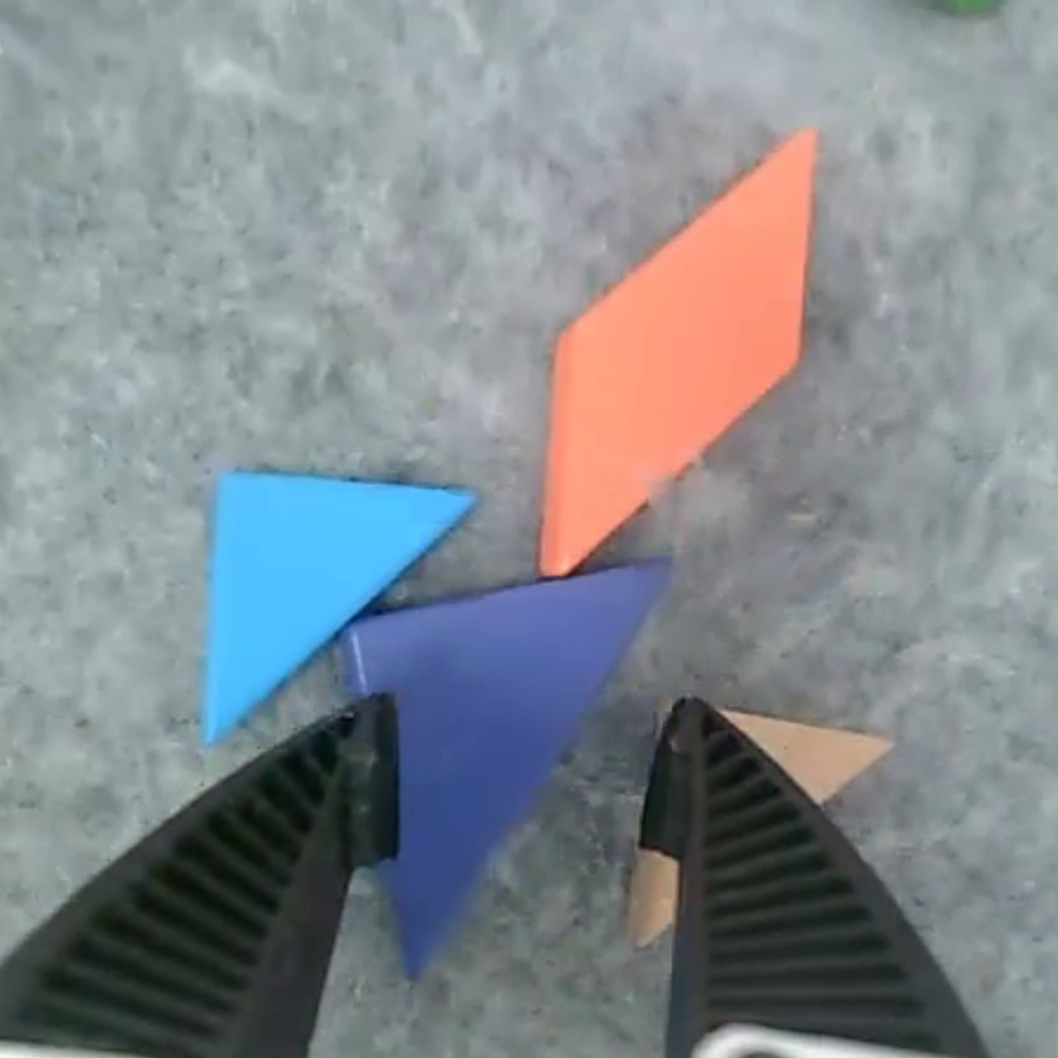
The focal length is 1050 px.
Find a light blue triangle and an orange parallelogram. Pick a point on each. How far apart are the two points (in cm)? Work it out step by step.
Light blue triangle: at (296, 588), depth ≈ 13.8 cm
Orange parallelogram: at (682, 352), depth ≈ 15.1 cm
Gap across the image ≈ 6.3 cm
Depth gap = 15.1 − 13.8 = 1.3 cm
Total distance = √(gap across the image² + depth gap²) = √(6.3² + 1.3²) = 6.4 cm
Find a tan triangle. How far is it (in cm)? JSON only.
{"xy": [811, 759], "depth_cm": 15.9}
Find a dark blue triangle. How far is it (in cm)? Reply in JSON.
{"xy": [495, 689], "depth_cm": 14.4}
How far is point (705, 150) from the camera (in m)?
0.159
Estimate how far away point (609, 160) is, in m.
0.155
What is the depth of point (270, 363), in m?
0.143
